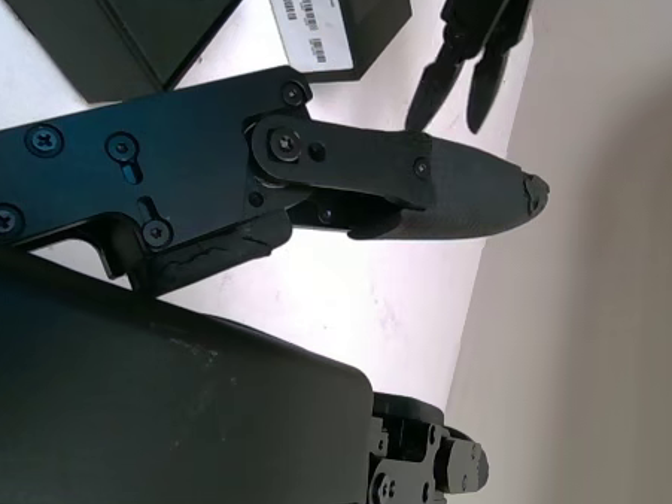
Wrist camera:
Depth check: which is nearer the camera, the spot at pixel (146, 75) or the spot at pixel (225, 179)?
The spot at pixel (225, 179) is nearer.
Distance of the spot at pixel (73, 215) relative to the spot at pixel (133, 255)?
About 1 cm.
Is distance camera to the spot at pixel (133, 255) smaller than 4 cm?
No
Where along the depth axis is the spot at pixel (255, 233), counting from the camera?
Estimated at 9 cm.
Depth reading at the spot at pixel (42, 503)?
Looks like 6 cm.
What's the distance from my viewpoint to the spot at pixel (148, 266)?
Its depth is about 8 cm.
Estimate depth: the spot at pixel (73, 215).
Roughly 7 cm.
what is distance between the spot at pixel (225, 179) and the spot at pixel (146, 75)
Somewhere around 10 cm.
